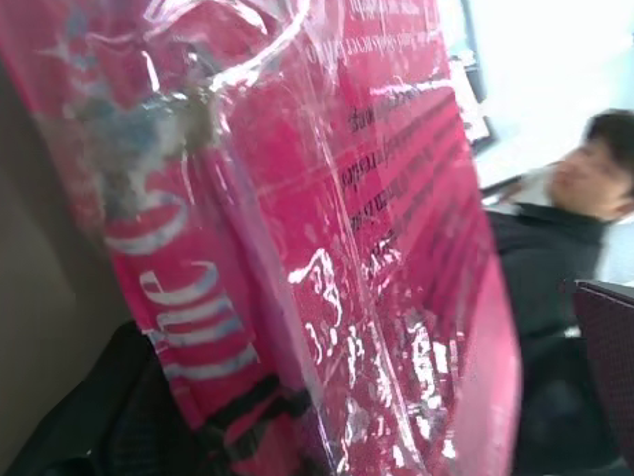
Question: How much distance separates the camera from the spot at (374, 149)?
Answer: ~0.119 metres

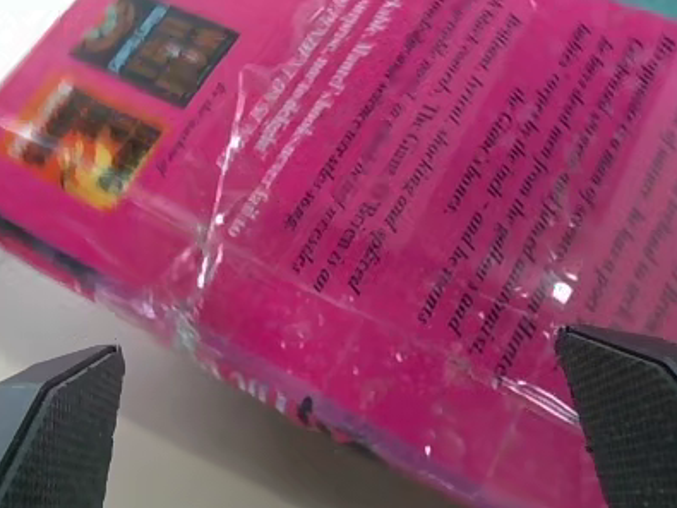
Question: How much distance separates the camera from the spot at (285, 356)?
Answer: ~0.160 metres

